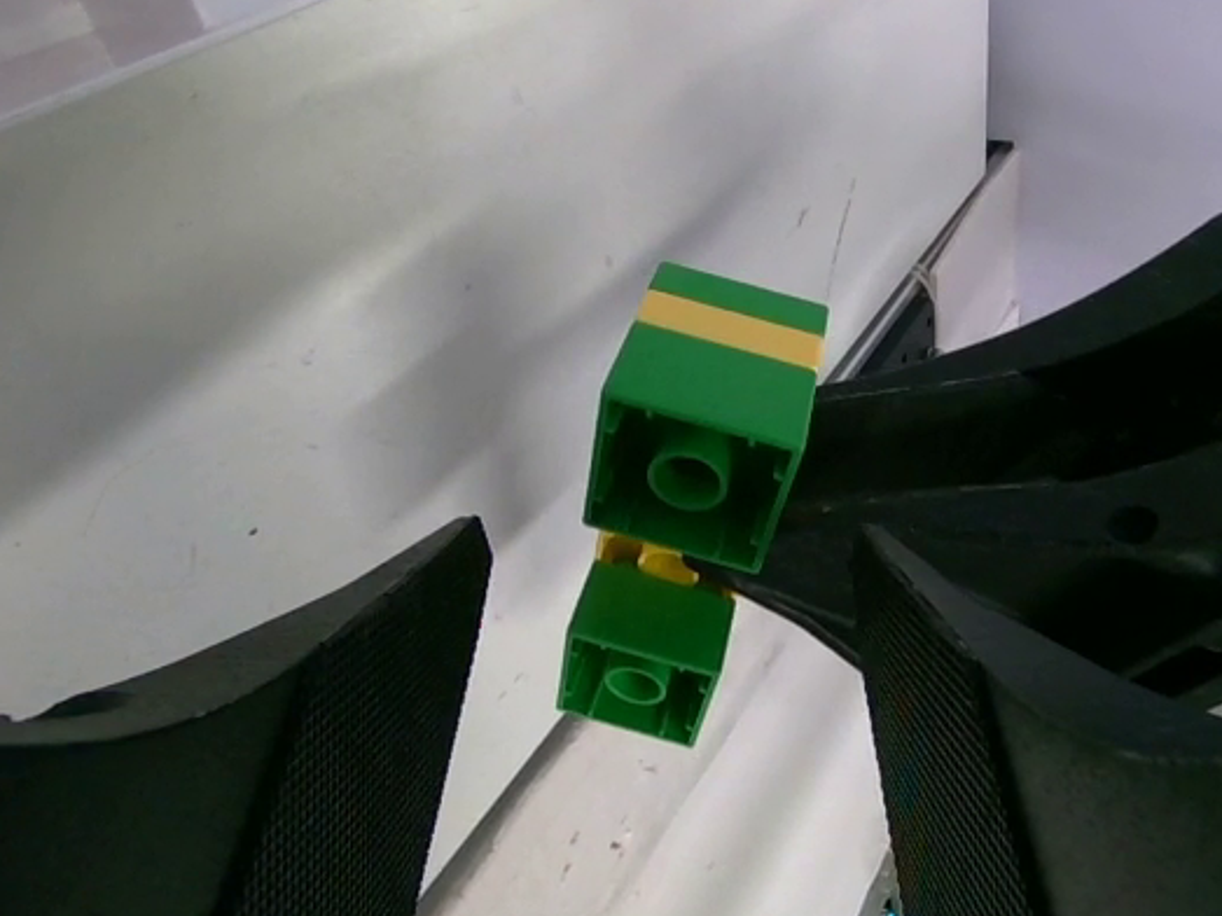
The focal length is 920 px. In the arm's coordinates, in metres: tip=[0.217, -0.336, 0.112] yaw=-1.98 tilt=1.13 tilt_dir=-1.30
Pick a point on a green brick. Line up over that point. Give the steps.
Green brick: pixel (648, 639)
Where the gripper would land: (619, 526)
Error right in the picture ≈ 0.015 m
Error up in the picture ≈ -0.029 m
Picture right, in the arm's axes = (cos(yaw), sin(yaw)) = (cos(-1.98), sin(-1.98)) = (-0.398, -0.917)
Picture up, in the arm's axes = (-sin(yaw), cos(yaw)) = (0.917, -0.398)
Move = error right × picture right + error up × picture up = 0.015 × (-0.398, -0.917) + (-0.029) × (0.917, -0.398) = (-0.033, -0.002) m
Goal = tip + move = (0.217, -0.336) + (-0.033, -0.002) = (0.184, -0.338) m
Length of the move = √((-0.033)² + (-0.002)²) = 0.033 m
Lined up already (within 0.02 m)? 0.033 ≥ 0.02, so no
